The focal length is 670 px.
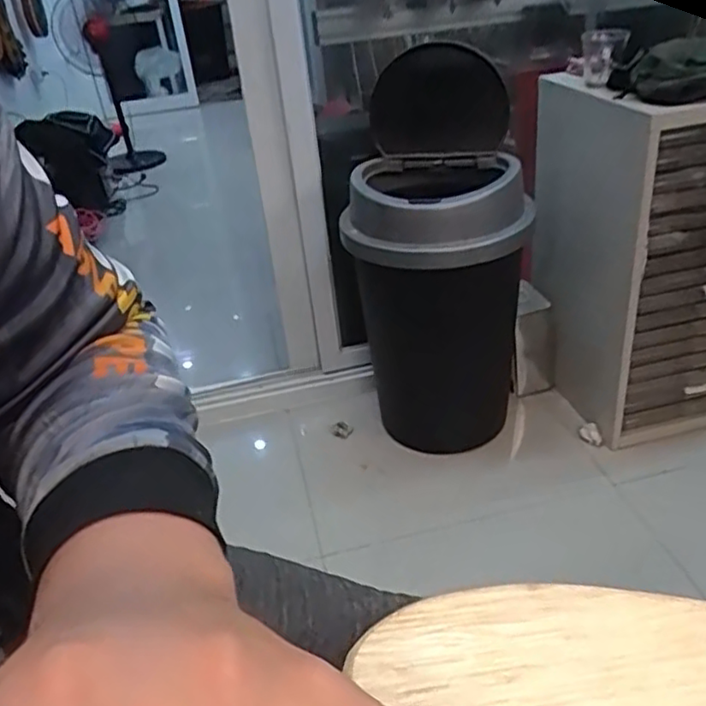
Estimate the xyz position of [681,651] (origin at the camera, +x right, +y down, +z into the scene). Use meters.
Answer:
(0.094, 0.085, 0.190)

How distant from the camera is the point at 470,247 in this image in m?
1.20

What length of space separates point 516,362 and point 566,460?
0.28 m

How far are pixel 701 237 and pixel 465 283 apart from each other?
1.635 ft

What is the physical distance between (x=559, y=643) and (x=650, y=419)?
1.39 m

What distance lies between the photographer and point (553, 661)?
0.19 m

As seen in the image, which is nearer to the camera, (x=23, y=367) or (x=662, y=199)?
(x=23, y=367)

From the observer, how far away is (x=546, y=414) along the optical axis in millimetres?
1642

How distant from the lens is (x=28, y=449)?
0.31m

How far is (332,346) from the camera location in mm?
1626

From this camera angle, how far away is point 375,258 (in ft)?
4.08

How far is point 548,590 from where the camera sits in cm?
20.8

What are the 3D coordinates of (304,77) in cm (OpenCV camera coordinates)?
(-9.1, -51.5, 124.2)

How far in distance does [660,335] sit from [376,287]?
24.14 inches

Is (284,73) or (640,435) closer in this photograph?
(284,73)

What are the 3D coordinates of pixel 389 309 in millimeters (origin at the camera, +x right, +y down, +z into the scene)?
(72, -86, 1302)

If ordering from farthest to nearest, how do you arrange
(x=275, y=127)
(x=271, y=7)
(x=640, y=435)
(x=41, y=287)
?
(x=640, y=435) > (x=275, y=127) > (x=271, y=7) > (x=41, y=287)

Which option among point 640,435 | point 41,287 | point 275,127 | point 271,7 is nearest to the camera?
point 41,287

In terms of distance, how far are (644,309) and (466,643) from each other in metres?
1.30

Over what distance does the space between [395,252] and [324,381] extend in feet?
1.83

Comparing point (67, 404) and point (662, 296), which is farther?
point (662, 296)

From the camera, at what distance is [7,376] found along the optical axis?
306 mm

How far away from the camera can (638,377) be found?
1.40m
